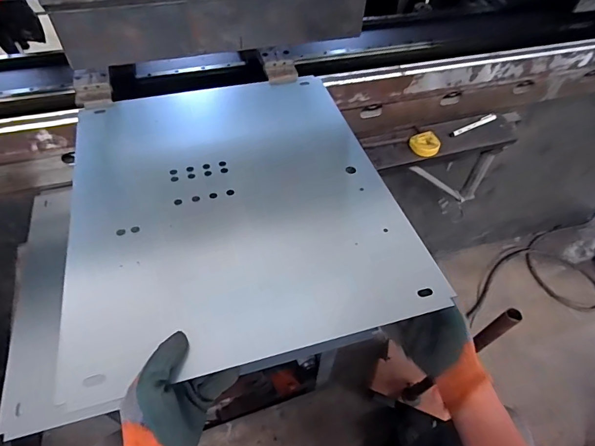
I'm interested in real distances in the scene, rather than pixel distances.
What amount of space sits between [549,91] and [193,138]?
92.6 cm

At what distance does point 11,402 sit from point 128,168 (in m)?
0.356

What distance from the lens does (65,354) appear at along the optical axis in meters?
0.405

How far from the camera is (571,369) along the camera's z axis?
1.385 meters

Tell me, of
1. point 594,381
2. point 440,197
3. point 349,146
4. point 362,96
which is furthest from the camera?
point 594,381

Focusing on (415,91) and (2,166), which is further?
(415,91)

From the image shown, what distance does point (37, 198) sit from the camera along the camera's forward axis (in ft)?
2.488

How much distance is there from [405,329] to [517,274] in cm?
124.9

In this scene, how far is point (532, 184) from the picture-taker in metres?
1.462

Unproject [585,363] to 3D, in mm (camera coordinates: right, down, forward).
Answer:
(1024, 501, 1392)

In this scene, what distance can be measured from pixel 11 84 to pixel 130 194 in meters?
0.615

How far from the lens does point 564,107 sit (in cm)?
112.7

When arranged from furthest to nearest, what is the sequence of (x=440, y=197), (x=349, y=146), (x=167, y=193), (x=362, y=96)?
1. (x=440, y=197)
2. (x=362, y=96)
3. (x=349, y=146)
4. (x=167, y=193)

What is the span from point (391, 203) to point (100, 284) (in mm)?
400

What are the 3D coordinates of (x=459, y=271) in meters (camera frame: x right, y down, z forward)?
(0.641, 0.190, 1.544)

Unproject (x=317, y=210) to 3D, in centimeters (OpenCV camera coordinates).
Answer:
(2.9, -1.8, 57.5)

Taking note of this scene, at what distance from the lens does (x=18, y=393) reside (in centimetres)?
53.4

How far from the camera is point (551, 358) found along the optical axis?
55.62 inches

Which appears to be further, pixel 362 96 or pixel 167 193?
pixel 362 96

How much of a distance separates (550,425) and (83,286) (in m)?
1.506

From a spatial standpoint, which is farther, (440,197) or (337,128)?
(440,197)

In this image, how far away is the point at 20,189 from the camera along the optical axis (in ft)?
2.486

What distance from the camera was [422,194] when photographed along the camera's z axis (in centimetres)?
119.5
